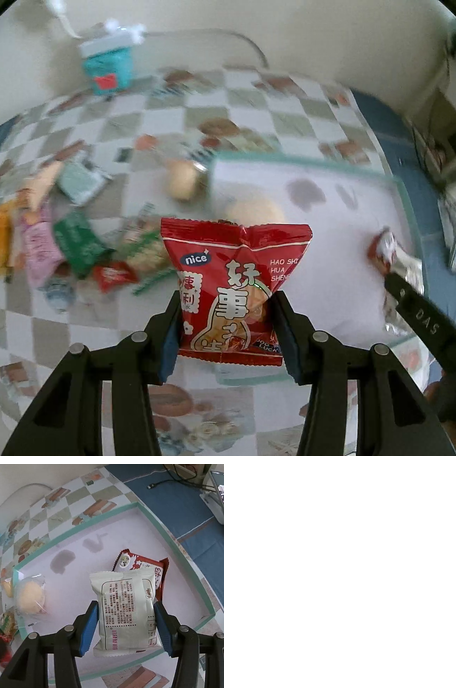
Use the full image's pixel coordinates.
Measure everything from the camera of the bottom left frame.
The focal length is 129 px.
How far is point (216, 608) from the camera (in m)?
0.163
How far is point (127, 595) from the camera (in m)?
0.110
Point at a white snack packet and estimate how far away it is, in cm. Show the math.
Location: (126, 606)
Edges: (98, 613), (153, 609)
Size in pixels = √((153 − 98)² + (613 − 609)²) = 55 px
Actual size ≈ 4.7 cm
Depth = focal length × actual size ÷ size in pixels = 129 × 4.7 ÷ 55 = 11.0 cm
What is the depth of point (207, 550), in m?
0.201
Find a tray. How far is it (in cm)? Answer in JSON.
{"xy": [185, 558], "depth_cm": 16.9}
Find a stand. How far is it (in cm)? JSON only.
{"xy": [217, 510], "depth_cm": 22.5}
